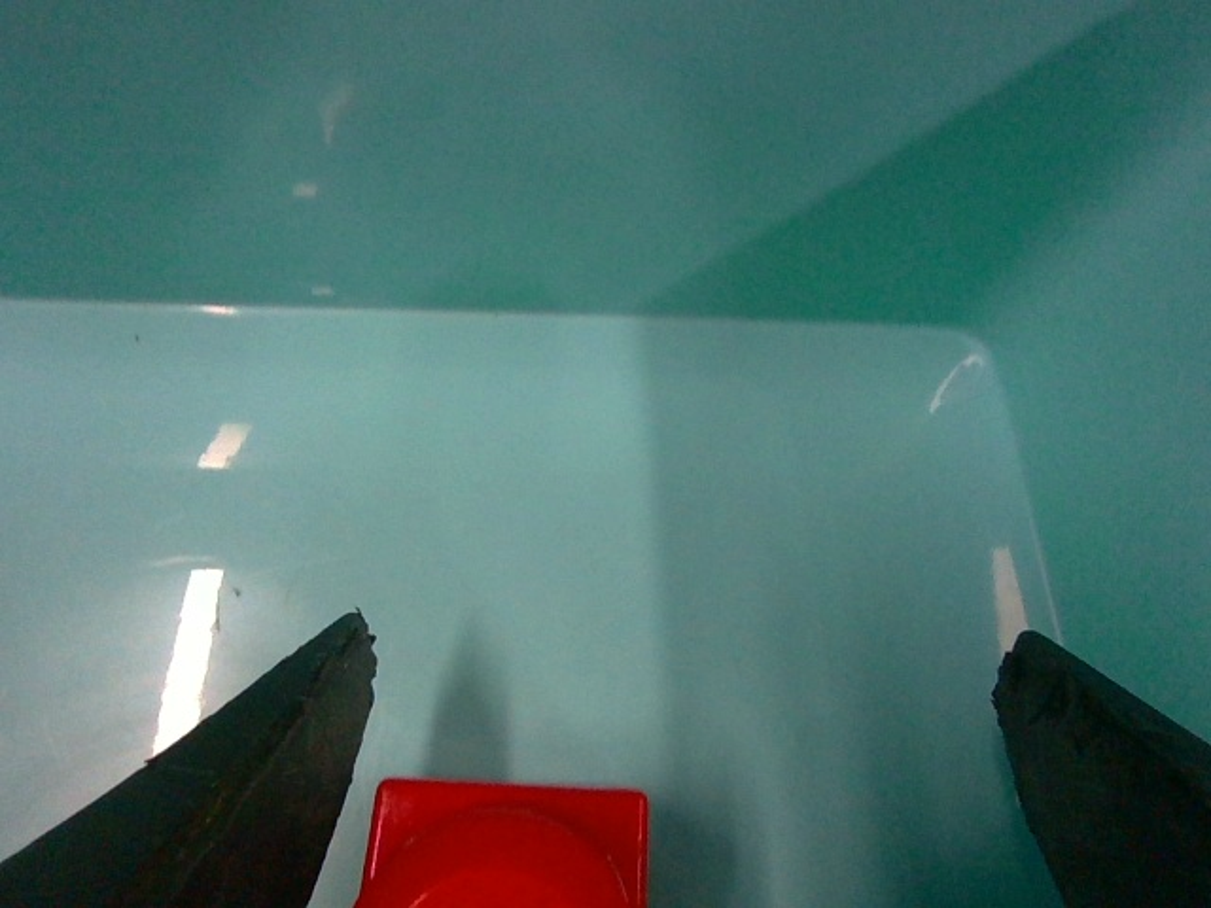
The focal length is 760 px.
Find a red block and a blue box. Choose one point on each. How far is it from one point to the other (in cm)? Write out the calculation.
Red block: at (508, 844), depth ≈ 7.9 cm
Blue box: at (570, 475), depth ≈ 13.8 cm
Offset across the image ≈ 3.8 cm
Depth offset = 13.8 - 7.9 = 5.9 cm
Distance = √(offset across the image² + depth offset²) = √(3.8² + 5.9²) = 7.0 cm
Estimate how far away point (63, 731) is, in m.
0.117
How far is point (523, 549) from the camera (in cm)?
13.3
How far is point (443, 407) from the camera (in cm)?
14.2
